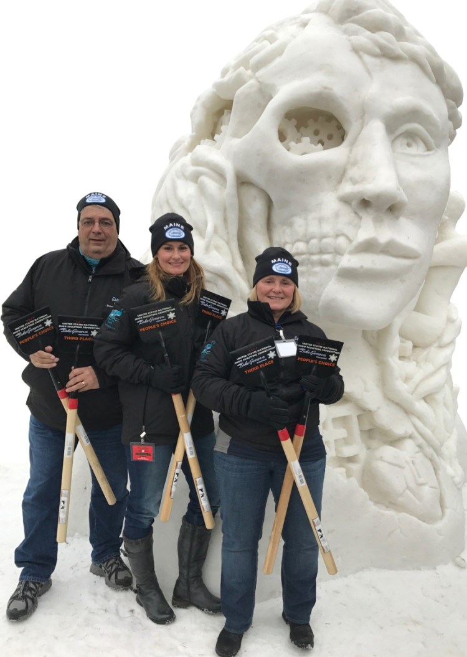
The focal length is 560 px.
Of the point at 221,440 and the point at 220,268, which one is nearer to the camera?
the point at 221,440

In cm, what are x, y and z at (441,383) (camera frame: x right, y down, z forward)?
(132, 35, 353)

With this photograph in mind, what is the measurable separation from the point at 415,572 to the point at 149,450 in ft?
5.76

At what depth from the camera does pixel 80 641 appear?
243cm

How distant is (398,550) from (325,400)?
55.4 inches

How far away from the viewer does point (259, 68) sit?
306 centimetres

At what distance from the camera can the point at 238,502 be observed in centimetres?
219

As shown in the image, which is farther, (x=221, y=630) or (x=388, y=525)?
(x=388, y=525)

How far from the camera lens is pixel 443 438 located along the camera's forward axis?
350 centimetres

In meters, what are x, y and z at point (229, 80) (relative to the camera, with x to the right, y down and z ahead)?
(-0.02, -1.42, 3.18)

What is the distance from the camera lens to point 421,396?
3.45m

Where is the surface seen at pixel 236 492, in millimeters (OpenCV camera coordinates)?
(13, 647, 2186)

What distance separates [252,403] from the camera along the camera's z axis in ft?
6.72

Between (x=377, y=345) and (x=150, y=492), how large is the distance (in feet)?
5.45

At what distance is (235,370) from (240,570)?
0.80 meters

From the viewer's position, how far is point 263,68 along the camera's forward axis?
306 cm

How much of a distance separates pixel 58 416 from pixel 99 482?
35cm

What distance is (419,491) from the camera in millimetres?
3176

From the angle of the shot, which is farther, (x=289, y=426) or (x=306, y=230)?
(x=306, y=230)

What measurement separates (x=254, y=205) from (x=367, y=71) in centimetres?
91

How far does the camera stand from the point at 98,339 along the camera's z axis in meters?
2.32
